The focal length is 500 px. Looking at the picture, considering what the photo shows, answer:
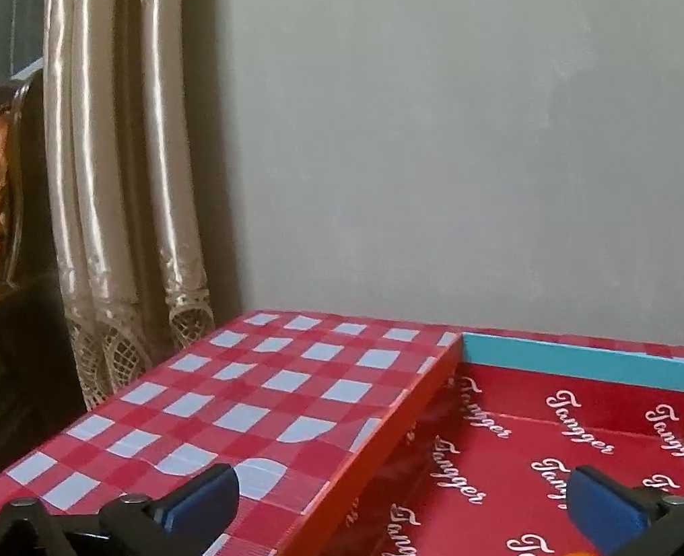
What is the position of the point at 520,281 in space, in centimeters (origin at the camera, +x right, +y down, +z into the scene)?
(18.9, 0.1, 51.5)

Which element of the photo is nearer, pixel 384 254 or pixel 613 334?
pixel 613 334

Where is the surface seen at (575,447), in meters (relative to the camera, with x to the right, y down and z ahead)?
(0.145, 0.104, 0.275)

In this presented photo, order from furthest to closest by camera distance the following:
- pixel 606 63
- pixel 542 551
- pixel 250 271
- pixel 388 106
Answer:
pixel 250 271 → pixel 388 106 → pixel 606 63 → pixel 542 551

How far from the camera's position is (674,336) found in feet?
1.47

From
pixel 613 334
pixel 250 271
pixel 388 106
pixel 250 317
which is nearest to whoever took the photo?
pixel 613 334

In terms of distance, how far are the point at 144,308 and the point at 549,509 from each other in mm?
542

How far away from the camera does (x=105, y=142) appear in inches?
21.31

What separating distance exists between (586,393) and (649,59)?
35.1cm

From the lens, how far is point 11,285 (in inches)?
24.44

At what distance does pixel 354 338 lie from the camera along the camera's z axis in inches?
19.13

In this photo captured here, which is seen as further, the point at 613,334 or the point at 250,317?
the point at 250,317

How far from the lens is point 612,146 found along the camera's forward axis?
1.445 ft

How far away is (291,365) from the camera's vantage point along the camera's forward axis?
439mm

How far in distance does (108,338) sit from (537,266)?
20.05 inches

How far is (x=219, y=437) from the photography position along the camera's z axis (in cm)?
32.8

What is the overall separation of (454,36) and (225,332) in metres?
0.40

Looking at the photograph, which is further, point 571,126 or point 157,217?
point 157,217

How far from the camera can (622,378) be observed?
0.914 feet

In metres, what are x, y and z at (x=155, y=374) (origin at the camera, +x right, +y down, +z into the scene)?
(-0.176, 0.085, 0.444)

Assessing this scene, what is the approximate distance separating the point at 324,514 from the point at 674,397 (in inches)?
9.23

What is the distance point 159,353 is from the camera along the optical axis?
62.3 centimetres

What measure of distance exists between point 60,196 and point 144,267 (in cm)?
14.8
